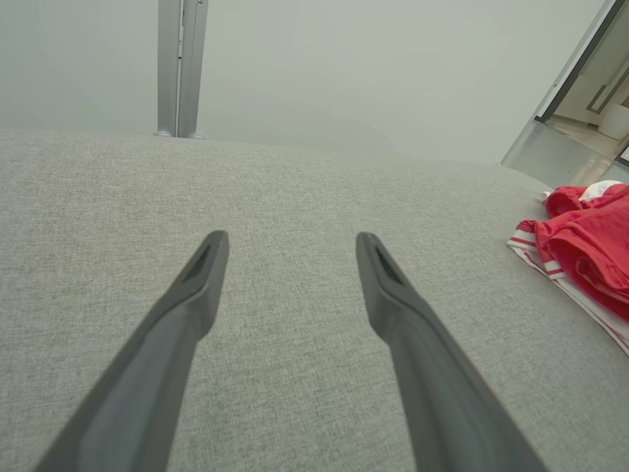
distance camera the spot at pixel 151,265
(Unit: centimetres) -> 17.5 cm
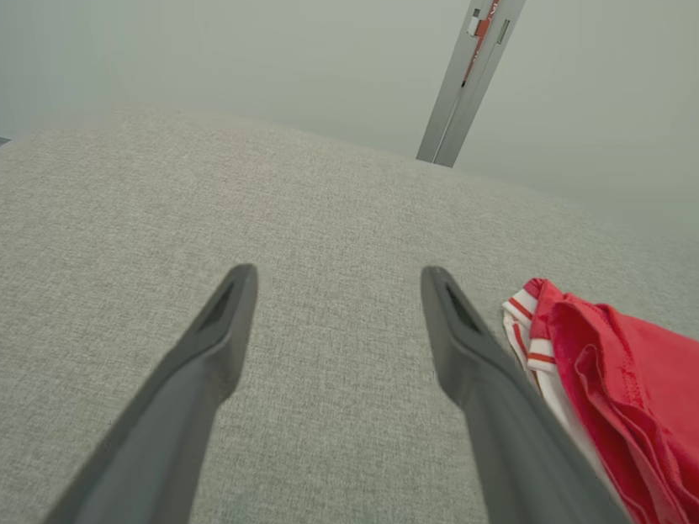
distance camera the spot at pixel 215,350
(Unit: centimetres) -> 7.7 cm
